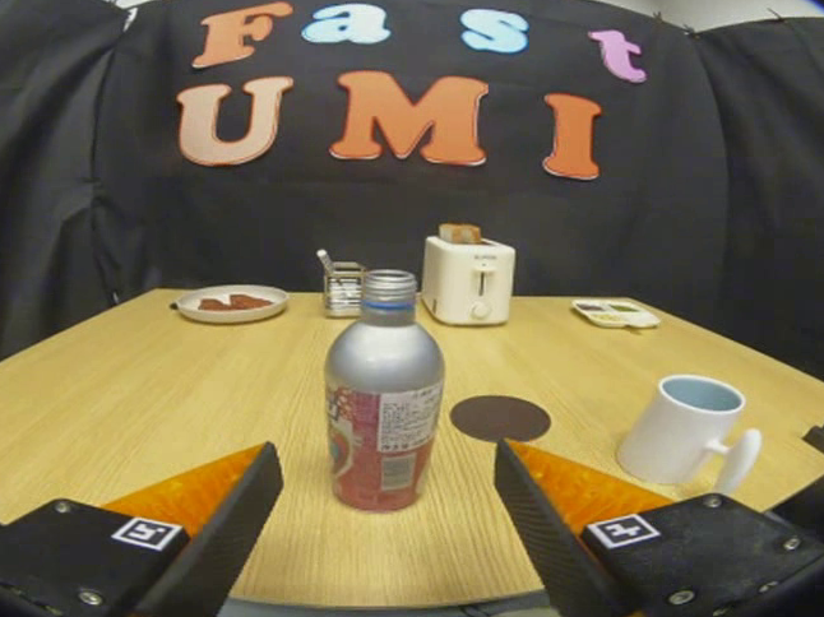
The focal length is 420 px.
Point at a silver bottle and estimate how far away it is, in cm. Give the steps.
Position in the image: (383, 406)
Opposite edges: (325, 391), (443, 391)
Size in pixels = 443 − 325 = 118 px
Physical size ≈ 6.1 cm
Depth = focal length × physical size ÷ size in pixels = 420 × 6.1 ÷ 118 = 21.7 cm
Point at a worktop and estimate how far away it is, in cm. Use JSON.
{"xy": [123, 406], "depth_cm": 32.9}
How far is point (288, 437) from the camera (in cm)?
30.9
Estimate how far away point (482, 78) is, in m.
0.741
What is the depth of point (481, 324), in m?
0.654
